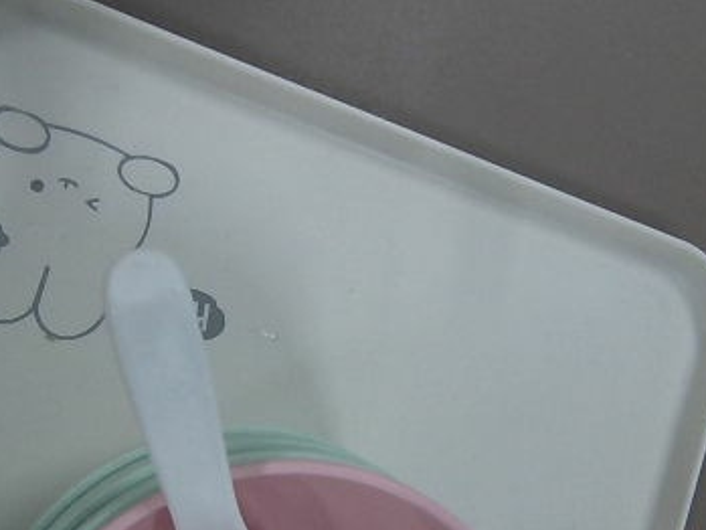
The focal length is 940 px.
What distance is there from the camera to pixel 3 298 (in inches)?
10.84

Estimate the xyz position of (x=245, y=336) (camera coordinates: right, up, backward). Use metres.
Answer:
(-0.035, -0.023, -0.304)

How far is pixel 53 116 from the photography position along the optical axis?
28.0cm

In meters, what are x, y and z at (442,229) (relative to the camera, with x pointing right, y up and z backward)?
(0.031, 0.012, -0.329)

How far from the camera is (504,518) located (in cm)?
34.1

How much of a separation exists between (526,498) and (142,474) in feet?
0.524

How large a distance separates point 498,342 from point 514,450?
0.039 m

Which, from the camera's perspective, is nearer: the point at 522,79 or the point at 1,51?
the point at 1,51

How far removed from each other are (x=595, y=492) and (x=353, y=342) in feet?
0.371

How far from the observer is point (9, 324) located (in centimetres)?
27.6

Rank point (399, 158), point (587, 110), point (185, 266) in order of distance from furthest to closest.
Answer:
point (587, 110) > point (399, 158) > point (185, 266)

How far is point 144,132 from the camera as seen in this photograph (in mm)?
290

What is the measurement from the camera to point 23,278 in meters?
0.277

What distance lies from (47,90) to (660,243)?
0.226m

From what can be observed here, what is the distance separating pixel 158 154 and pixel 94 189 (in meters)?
0.023

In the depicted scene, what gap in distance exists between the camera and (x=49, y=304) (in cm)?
28.1

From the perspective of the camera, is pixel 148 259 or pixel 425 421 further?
pixel 425 421

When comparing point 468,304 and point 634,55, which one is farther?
point 634,55

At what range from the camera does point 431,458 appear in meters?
0.330

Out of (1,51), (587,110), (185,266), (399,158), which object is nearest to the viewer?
(1,51)

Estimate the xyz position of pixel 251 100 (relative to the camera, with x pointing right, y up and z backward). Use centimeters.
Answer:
(-3.3, 5.3, -30.2)

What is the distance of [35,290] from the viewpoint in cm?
27.9

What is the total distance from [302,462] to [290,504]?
2.0cm
